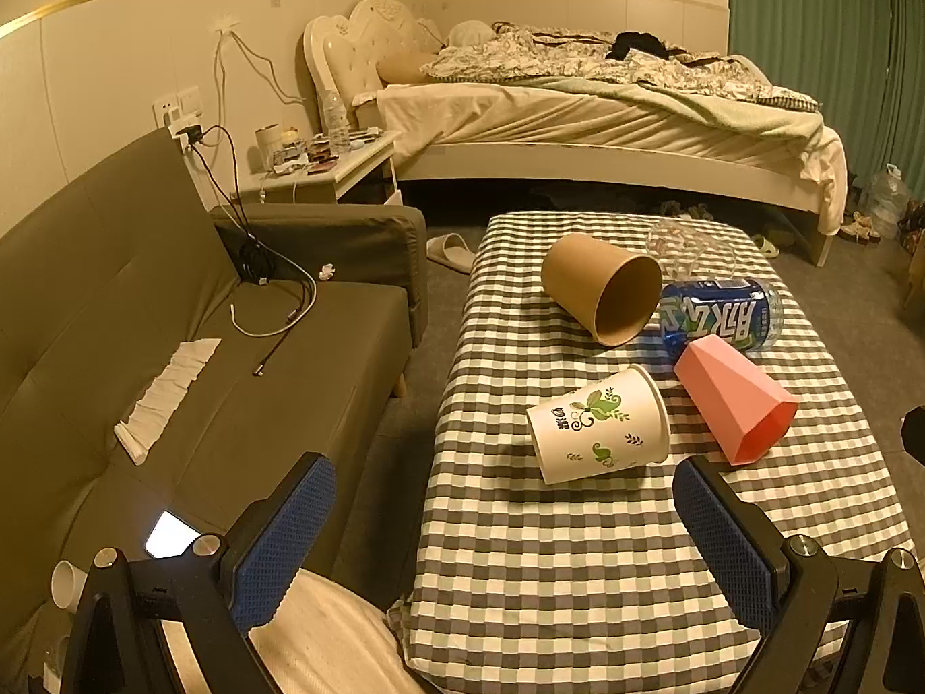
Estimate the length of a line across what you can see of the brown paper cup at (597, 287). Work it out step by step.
True size ≈ 7.8 cm
Endpoints: (584, 328), (613, 244)
Size in pixels = √((613 − 584)² + (328 − 244)²) = 89 px
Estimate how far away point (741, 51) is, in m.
2.054
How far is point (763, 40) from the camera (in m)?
1.937
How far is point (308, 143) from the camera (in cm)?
112.5
